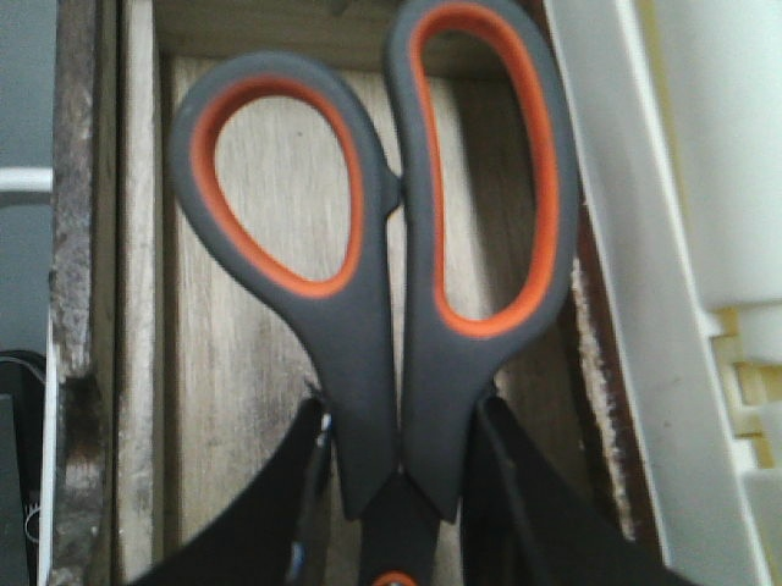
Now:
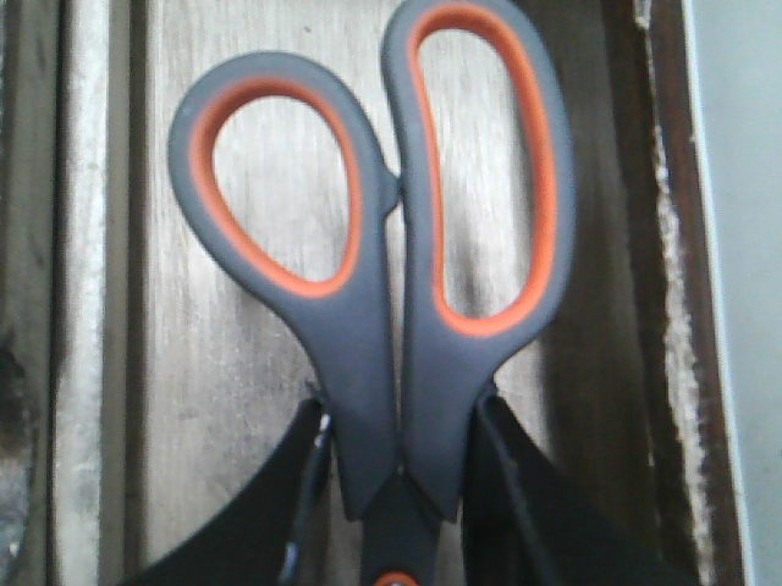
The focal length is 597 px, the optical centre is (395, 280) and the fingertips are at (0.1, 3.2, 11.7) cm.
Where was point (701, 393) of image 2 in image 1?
[609, 388]
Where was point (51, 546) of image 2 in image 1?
[116, 537]
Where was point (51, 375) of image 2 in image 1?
[115, 402]
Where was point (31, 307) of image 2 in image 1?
[105, 348]
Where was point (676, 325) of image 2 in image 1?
[585, 338]
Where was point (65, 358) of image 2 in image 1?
[125, 388]
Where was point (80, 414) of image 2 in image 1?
[136, 433]
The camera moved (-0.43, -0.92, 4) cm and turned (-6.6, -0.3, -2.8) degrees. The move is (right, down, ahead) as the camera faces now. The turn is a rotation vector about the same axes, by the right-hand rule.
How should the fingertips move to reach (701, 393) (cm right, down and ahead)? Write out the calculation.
Match in image 1: (609, 388)
Lens distortion: small
With the camera's turn undone = (609, 388) rotated by (6.6, 0.3, 2.8) degrees = (606, 328)
Parallax in x = 606 - 701 = -95 px
Pixels from centre = 606 - 395 = 211 px
Depth = (focal length * move right - pixels from centre * move ahead) / parallax = (597 * (-0.43) - 211 * 4) / (-95) = (-256.71 - 844) / (-95) = -1100.71 / (-95) = 11.6 cm
Right of the camera = (x - centre x) * depth / focal length = (701 - 395) * 11.6 / 597 = 5.9 cm
Down from the camera = (y - centre y) * depth / focal length = (393 - 280) * 11.6 / 597 = 2.2 cm
From the fingertips = (right, down, depth) - fingertips = (5.9, 2.2, 11.6) - (0.1, 3.2, 11.7) = (5.8, -1.0, -0.1) cm
Would the fingertips close on that exact spot? no
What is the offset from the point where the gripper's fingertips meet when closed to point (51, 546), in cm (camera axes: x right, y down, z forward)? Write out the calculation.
Match in image 1: (116, 537)
Lens distortion: small
With the camera's turn undone = (116, 537) rotated by (6.6, 0.3, 2.8) degrees = (121, 446)
Parallax in y = 446 - 546 = -100 px
Pixels from centre = 446 - 280 = 166 px
Depth = (focal length * move down - pixels from centre * move ahead) / parallax = (597 * (-0.92) - 166 * 4) / (-100) = (-549.24 - 664) / (-100) = -1213.24 / (-100) = 12.1 cm
Right of the camera = (x - centre x) * depth / focal length = (51 - 395) * 12.1 / 597 = -7.0 cm
Down from the camera = (y - centre y) * depth / focal length = (546 - 280) * 12.1 / 597 = 5.4 cm
From the fingertips = (right, down, depth) - fingertips = (-7.0, 5.4, 12.1) - (0.1, 3.2, 11.7) = (-7.1, 2.2, 0.4) cm
Would the fingertips close on that exact spot? no
